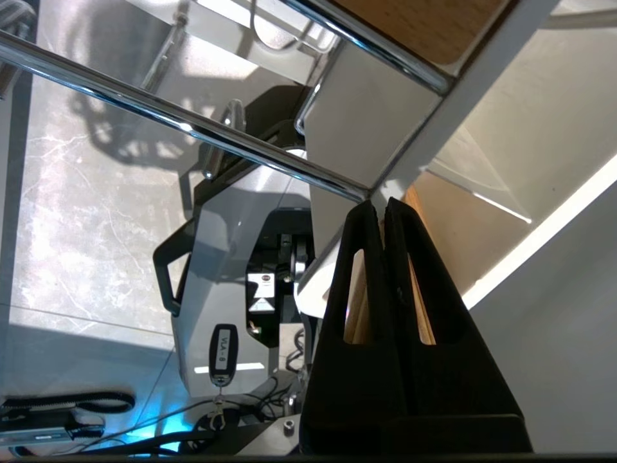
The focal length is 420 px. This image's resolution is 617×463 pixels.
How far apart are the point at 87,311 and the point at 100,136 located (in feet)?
1.565

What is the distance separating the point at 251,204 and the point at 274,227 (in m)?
0.045

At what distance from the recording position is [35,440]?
1291 millimetres

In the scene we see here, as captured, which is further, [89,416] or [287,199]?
[89,416]

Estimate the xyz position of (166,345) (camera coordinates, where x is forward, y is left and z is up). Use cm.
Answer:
(112.7, 37.0, -29.9)

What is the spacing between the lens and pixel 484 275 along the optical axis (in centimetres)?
17.6

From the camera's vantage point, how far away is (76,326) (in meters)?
1.059

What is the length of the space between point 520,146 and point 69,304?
1069 millimetres

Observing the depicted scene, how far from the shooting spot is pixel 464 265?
184 millimetres

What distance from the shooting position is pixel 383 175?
0.444 feet

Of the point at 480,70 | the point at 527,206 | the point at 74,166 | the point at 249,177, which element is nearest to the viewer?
the point at 480,70

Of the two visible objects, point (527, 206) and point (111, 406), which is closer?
point (527, 206)

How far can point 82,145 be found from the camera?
2.494ft

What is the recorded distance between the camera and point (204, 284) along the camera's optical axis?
63.8 centimetres

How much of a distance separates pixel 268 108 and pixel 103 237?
0.452 meters

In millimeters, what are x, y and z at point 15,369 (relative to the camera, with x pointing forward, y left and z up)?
(1151, 763, -361)

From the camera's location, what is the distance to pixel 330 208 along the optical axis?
17.3 cm

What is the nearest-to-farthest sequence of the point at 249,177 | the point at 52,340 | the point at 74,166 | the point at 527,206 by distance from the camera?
the point at 527,206, the point at 249,177, the point at 74,166, the point at 52,340

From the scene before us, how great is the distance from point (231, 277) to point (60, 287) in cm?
55.4

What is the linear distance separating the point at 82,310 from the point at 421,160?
107.9 cm

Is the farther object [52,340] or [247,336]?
[52,340]

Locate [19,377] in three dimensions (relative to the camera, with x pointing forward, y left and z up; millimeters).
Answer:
(1173, 767, -389)

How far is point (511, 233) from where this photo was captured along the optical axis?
169 mm
